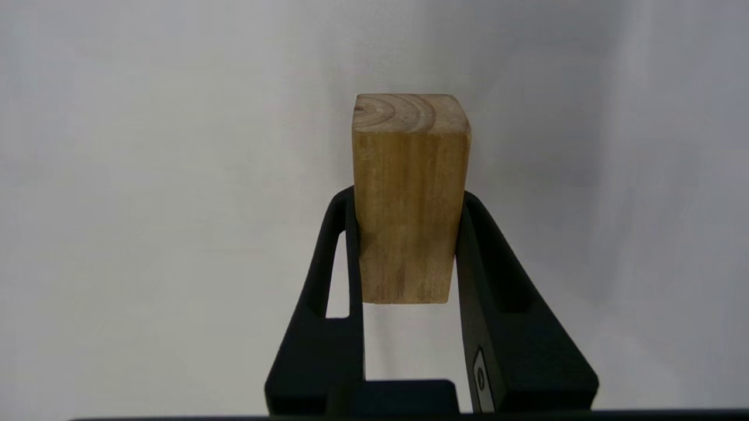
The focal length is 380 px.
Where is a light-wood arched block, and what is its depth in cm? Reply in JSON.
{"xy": [407, 198], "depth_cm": 10.3}
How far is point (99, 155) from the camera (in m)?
0.17
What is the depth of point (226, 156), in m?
0.16
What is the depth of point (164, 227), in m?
0.18
